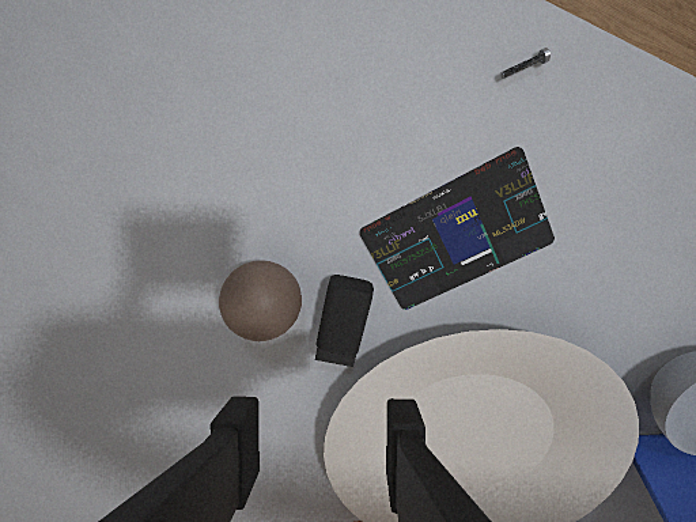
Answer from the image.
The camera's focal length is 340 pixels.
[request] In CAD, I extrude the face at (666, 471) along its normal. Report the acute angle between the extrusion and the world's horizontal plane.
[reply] 25 degrees.
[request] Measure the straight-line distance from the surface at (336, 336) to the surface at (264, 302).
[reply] 0.048 m.
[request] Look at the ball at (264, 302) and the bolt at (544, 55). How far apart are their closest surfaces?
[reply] 0.128 m.
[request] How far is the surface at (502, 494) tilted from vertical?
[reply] 69 degrees.
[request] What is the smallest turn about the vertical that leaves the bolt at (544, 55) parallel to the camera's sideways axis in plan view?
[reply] 24 degrees.
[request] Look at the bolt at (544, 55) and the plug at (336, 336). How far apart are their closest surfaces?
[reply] 0.111 m.
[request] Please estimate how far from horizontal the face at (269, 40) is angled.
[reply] 0 degrees.
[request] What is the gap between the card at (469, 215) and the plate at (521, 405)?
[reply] 0.021 m.
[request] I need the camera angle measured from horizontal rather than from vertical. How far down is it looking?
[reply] 68 degrees.
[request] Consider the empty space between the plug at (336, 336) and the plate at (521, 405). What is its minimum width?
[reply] 0.007 m.
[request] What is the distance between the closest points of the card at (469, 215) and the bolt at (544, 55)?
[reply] 0.030 m.
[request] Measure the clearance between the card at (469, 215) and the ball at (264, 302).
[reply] 0.039 m.
